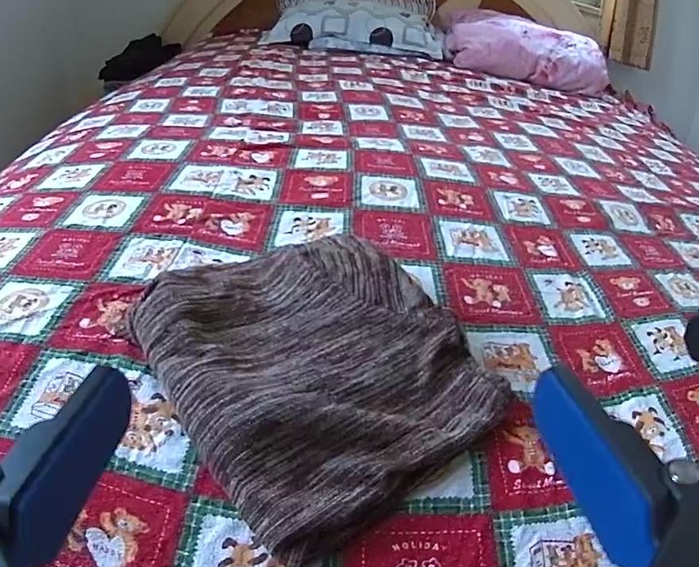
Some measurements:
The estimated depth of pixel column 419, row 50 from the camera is 144.6 centimeters.
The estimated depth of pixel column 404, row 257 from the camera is 50.0 centimeters.
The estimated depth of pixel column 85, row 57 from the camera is 174.2 centimeters.
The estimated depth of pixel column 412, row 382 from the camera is 33.3 centimeters.
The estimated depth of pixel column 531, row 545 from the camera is 25.2 centimeters.
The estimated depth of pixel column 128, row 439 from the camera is 28.6 centimeters.
